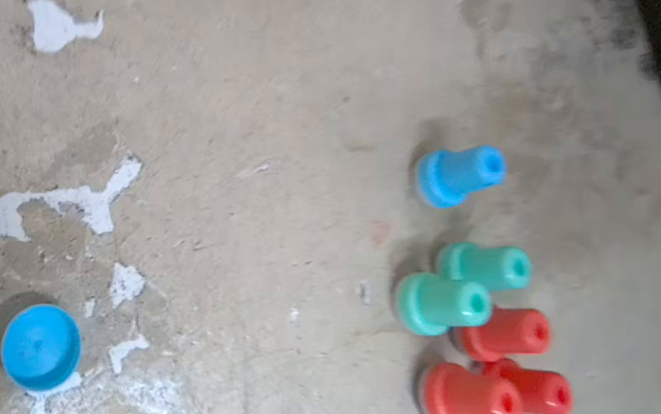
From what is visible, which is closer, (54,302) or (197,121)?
(54,302)

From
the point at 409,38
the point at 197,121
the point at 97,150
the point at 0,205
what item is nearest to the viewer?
the point at 0,205

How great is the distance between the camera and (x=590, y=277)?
1.174ft

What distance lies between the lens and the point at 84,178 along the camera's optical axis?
0.591 feet

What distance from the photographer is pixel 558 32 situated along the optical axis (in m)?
0.390

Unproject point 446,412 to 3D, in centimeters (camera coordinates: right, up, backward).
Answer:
(4.5, -8.2, -25.3)

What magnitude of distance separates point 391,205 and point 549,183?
120 millimetres

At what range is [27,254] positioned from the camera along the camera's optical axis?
0.163 metres

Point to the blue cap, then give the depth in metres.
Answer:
(41, 349), 0.158 metres

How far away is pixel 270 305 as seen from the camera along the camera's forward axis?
0.727 ft

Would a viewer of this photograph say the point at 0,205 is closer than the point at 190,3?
Yes

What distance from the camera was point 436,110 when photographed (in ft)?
1.006

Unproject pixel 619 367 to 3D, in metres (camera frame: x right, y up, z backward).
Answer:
(0.150, -0.083, -0.357)

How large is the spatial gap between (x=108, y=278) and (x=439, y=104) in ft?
0.656

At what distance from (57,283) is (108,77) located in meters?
0.079

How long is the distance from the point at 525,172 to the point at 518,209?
24mm

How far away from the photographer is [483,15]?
347mm

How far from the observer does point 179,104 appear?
0.694 ft
